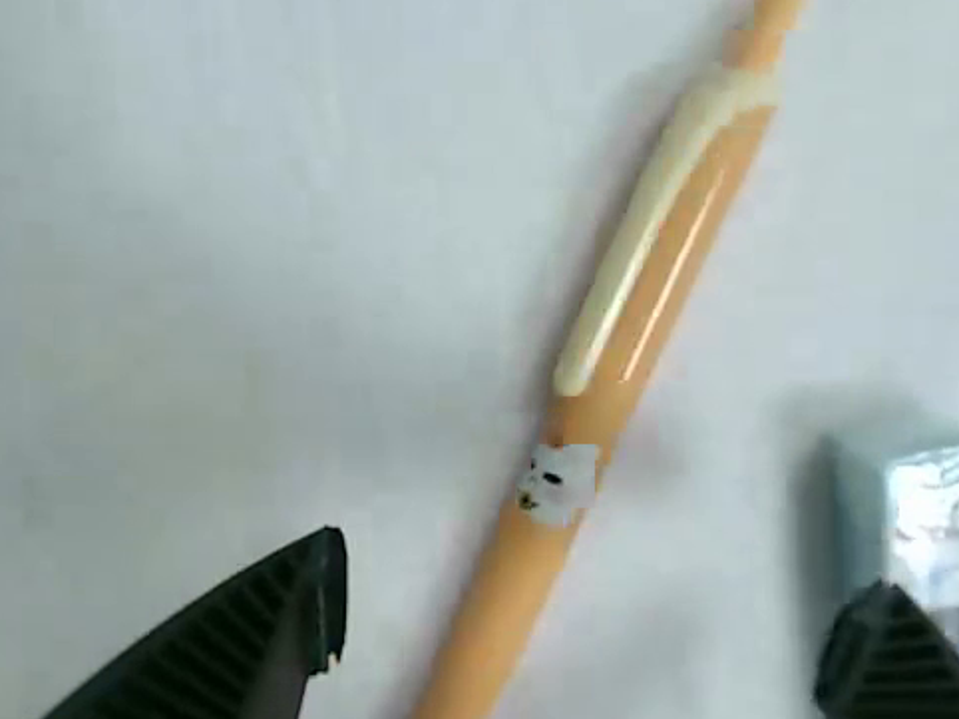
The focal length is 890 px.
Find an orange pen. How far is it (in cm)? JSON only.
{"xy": [609, 391], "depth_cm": 14.8}
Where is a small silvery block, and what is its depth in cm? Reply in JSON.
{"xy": [910, 504], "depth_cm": 14.8}
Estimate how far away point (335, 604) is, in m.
0.129
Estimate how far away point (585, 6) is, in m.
0.131
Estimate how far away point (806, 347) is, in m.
0.149
